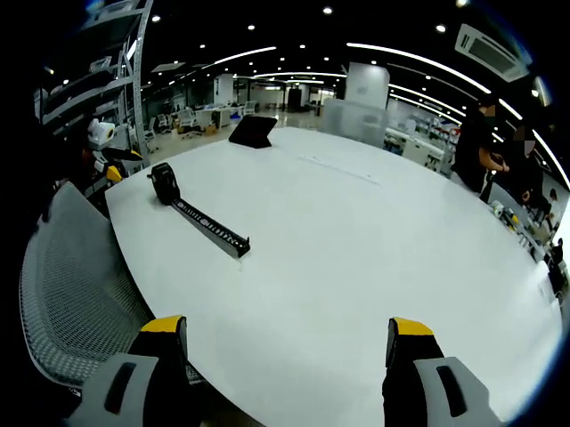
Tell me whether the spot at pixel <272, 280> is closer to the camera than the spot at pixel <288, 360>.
No.
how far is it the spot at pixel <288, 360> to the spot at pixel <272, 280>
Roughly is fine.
104 mm.
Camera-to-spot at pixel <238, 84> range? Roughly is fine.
4477 mm.
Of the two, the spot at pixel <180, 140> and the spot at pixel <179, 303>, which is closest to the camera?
The spot at pixel <179, 303>.
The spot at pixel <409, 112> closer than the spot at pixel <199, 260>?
No.
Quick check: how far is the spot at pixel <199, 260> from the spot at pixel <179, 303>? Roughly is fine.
74 mm.
